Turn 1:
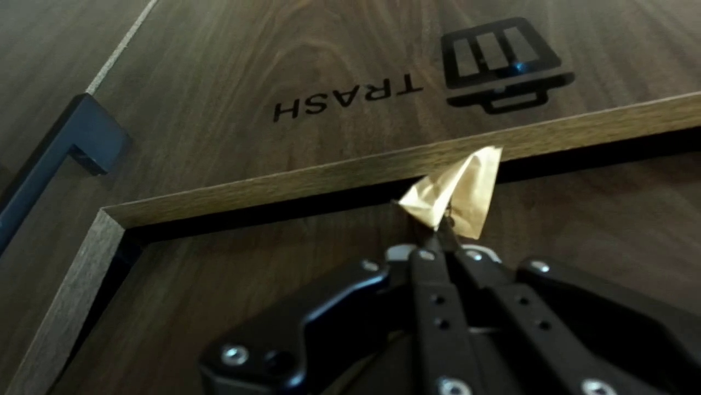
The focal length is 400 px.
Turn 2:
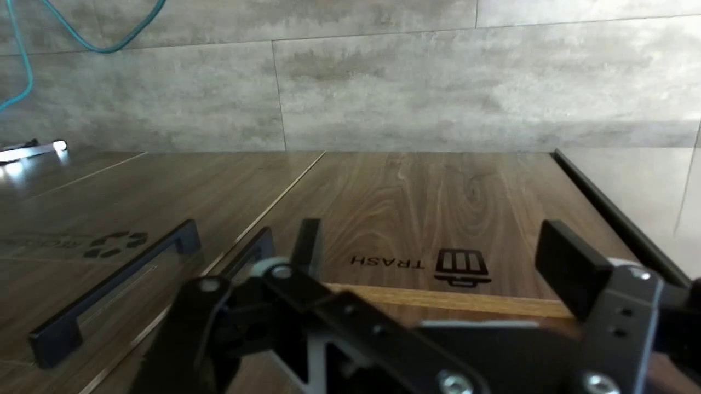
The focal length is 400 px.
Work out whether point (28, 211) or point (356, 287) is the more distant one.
point (28, 211)

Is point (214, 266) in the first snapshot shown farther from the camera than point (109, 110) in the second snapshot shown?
No.

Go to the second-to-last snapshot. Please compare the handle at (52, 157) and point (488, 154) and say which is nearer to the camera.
point (488, 154)

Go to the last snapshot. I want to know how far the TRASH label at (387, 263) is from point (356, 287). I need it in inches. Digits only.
2.2

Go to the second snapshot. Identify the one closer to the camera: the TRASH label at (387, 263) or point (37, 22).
TRASH label at (387, 263)

